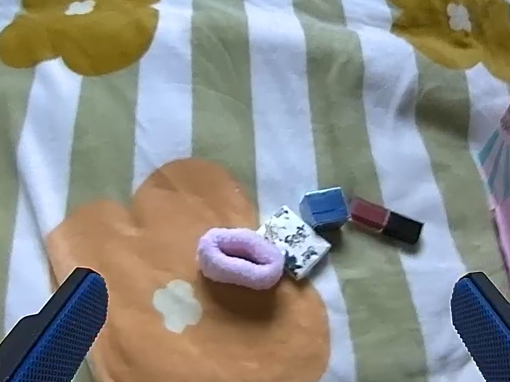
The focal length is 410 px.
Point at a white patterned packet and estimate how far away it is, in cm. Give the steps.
Position in the image: (296, 241)
Opposite edges: (268, 218), (317, 266)
Span in the image = sqrt((317 - 268)**2 + (266 - 218)**2) = 69 px
Real span ~ 6.7 cm
Depth = focal length * real span / span in the image = 410 * 6.7 / 69 = 39.8 cm
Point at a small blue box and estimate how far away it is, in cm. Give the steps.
Position in the image: (324, 207)
Opposite edges: (303, 219), (347, 201)
Span in the image = sqrt((347 - 303)**2 + (219 - 201)**2) = 48 px
Real span ~ 4.8 cm
Depth = focal length * real span / span in the image = 410 * 4.8 / 48 = 41.0 cm
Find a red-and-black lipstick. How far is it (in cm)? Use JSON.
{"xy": [384, 218], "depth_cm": 42.0}
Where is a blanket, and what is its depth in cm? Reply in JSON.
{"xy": [213, 83], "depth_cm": 49.1}
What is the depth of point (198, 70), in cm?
49.5
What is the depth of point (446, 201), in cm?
45.2
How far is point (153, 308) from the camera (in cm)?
32.7
